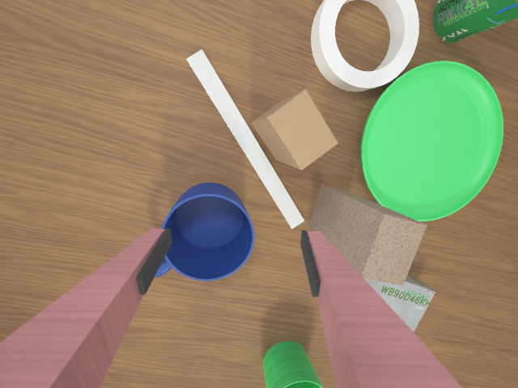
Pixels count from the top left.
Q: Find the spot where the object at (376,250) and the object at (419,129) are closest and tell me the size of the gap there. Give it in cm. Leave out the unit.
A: 1.6
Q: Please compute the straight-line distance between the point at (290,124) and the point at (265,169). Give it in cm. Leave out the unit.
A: 10.1
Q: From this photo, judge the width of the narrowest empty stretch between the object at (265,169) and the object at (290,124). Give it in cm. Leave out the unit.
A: 0.5
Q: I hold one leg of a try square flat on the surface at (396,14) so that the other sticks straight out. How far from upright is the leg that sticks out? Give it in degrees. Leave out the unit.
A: 90
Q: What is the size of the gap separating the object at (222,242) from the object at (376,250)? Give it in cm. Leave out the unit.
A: 7.7
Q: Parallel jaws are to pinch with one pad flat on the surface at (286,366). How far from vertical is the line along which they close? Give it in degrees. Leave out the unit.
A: 87
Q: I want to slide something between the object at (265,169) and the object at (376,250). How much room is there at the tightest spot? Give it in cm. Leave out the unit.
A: 0.8
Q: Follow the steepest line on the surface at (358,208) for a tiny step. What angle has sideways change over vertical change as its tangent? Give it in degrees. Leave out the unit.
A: 0
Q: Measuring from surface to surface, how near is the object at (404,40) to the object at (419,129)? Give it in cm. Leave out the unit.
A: 0.4
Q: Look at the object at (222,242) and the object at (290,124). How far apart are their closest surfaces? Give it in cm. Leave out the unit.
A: 5.8
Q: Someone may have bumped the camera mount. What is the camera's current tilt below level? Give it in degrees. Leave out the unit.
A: 75
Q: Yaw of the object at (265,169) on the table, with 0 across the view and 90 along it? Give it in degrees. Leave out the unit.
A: 58
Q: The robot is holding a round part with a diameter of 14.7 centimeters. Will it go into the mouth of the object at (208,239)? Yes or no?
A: No.
